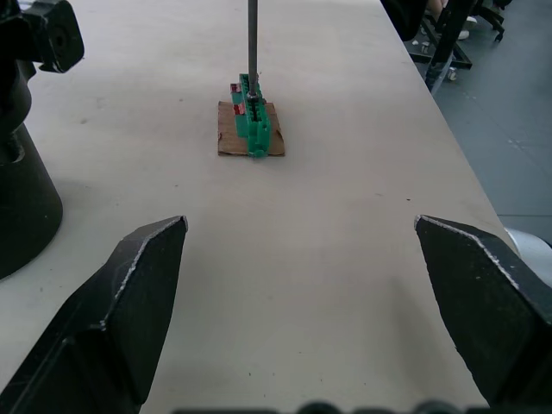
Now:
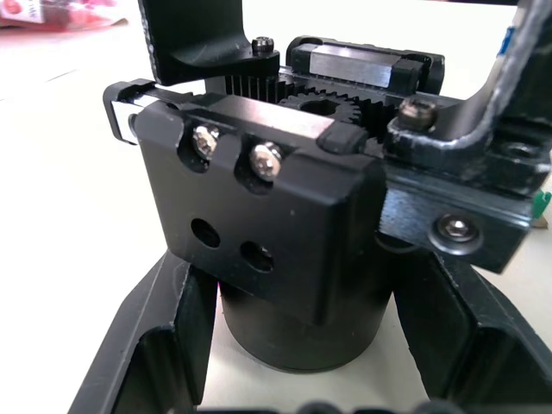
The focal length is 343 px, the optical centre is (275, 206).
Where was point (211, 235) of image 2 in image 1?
out of view
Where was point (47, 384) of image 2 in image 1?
out of view
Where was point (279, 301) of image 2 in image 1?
out of view
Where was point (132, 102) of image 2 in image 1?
out of view
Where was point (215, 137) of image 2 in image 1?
out of view
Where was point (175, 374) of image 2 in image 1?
on the gripper
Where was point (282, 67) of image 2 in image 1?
out of view
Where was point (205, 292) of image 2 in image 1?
out of view
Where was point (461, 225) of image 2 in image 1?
moved
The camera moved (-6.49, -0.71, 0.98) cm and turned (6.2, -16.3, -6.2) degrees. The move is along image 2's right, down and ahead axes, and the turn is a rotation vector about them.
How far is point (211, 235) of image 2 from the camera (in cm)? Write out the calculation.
Match in image 1: out of view, so can't triangulate
Depth ≈ 6.4 cm
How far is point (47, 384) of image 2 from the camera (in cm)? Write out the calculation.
Match in image 1: out of view, so can't triangulate
Depth ≈ 8.3 cm
